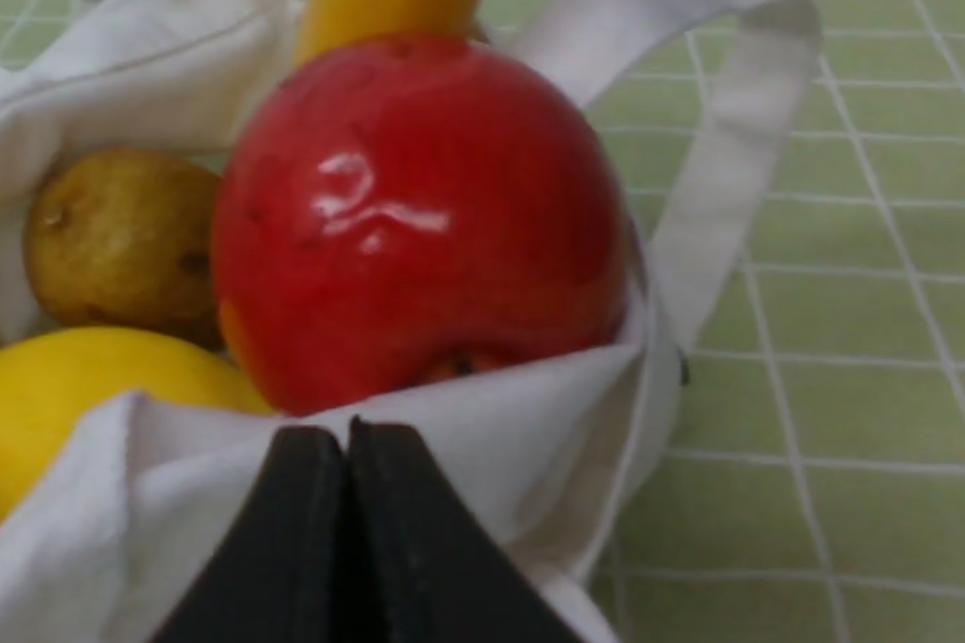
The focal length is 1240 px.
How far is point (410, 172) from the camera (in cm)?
20.7
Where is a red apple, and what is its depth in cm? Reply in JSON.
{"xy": [421, 230], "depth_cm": 20.7}
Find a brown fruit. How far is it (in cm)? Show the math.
Location: (118, 230)
Opposite edges: (117, 325), (145, 151)
Apparent size = √((145 - 117)² + (325 - 151)²) = 176 px
Actual size ≈ 4.3 cm
Depth = focal length × actual size / apparent size = 1240 × 4.3 / 176 = 30.3 cm
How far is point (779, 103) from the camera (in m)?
0.32
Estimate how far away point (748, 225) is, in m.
0.35
